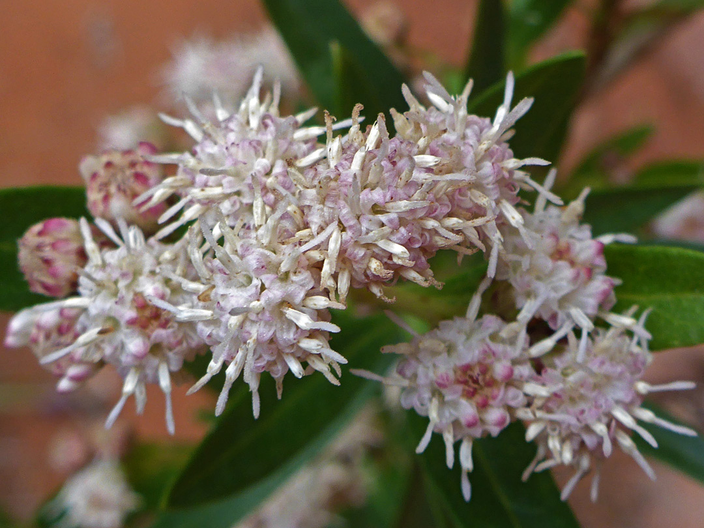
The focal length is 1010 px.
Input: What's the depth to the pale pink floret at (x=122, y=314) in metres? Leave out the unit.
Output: 0.050
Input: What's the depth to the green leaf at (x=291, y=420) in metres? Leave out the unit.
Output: 0.064
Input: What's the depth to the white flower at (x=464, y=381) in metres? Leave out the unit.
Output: 0.050
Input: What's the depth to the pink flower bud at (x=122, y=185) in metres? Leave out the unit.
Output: 0.055
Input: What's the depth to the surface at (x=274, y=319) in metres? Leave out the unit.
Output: 0.046
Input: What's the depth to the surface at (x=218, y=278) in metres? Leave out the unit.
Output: 0.046
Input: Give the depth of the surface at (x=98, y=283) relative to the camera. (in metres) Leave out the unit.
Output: 0.052
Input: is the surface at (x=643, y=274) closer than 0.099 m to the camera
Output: Yes.
